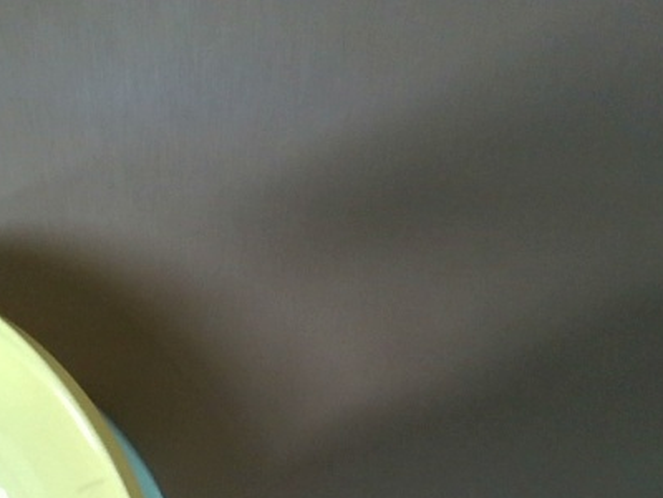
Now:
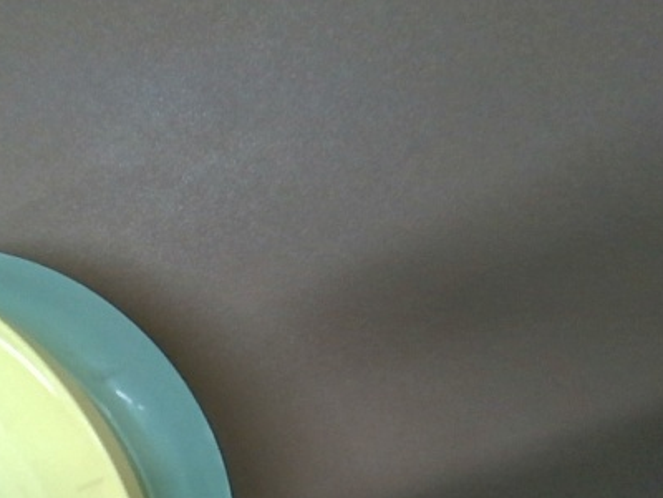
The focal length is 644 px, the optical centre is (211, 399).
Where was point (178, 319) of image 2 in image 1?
[130, 416]
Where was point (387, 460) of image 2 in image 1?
out of view
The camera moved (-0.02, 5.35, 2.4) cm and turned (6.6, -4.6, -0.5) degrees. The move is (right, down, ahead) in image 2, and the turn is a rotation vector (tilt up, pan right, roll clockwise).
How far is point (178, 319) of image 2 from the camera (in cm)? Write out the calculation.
In image 1: (130, 416)
Lens distortion: small
With the camera's turn undone = (130, 416) rotated by (-6.6, 4.6, 0.5) degrees = (181, 490)
Disparity in y = 490 - 319 = 171 px
Pixels from centre = 490 - 399 = 91 px
Depth = (focal length × move down - pixels from centre × move ahead) / disparity = (644 × 5.35 - 91 × 2.4) / 171 = (3445.4 - 218.4) / 171 = 3227 / 171 = 18.9 cm
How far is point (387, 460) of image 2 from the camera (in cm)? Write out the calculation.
In image 1: out of view, so can't triangulate
Depth ≈ 18.4 cm
